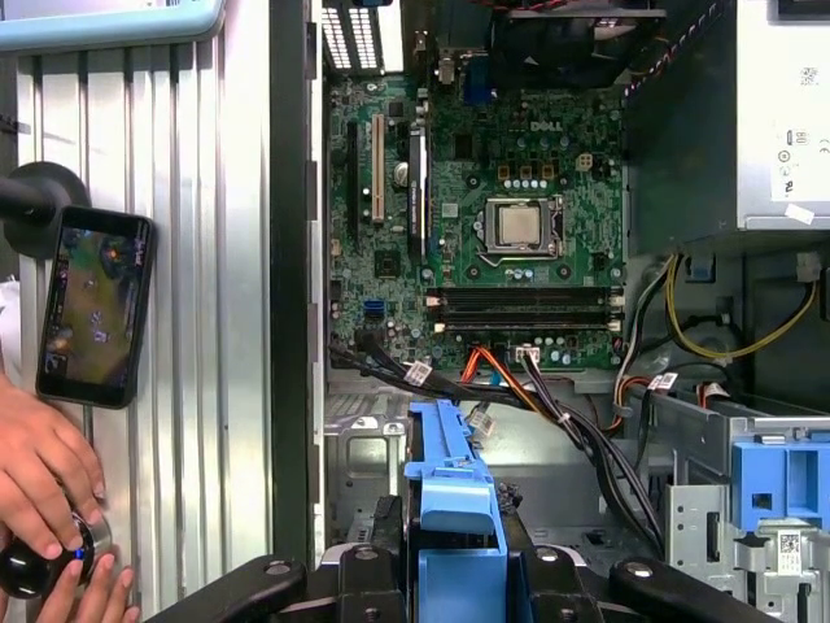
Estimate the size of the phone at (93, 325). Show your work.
Real span ≈ 16.3 cm
Edges: (84, 402), (108, 211)
Span in the image = √((108 − 84)² + (402 − 211)²) = 193 px
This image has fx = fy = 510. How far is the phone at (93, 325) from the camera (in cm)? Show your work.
Distance = focal length × real span ÷ span in the image = 510 × 16.3 ÷ 193 = 43.1 cm
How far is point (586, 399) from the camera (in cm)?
43.4
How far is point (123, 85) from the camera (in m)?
0.439
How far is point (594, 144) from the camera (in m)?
0.424
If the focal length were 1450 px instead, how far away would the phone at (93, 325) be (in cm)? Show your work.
Distance = focal length × real span ÷ span in the image = 1450 × 16.3 ÷ 193 = 122.5 cm
